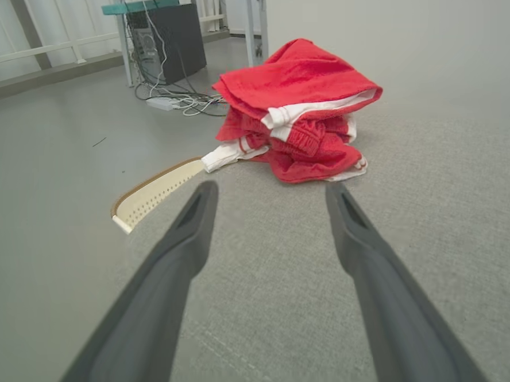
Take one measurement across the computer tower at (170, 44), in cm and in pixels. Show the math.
True size ≈ 40.9 cm
Endpoints: (135, 50), (202, 39)
Size in pixels = √((202 - 135)² + (50 - 39)²) = 68 px
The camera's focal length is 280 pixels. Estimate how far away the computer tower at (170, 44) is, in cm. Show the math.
Distance = focal length · true size / size in pixels = 280 · 40.9 / 68 = 168.4 cm
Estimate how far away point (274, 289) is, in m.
0.207
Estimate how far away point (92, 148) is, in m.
1.164
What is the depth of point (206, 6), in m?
2.408
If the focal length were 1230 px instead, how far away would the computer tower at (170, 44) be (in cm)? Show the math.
Distance = focal length · true size / size in pixels = 1230 · 40.9 / 68 = 739.8 cm
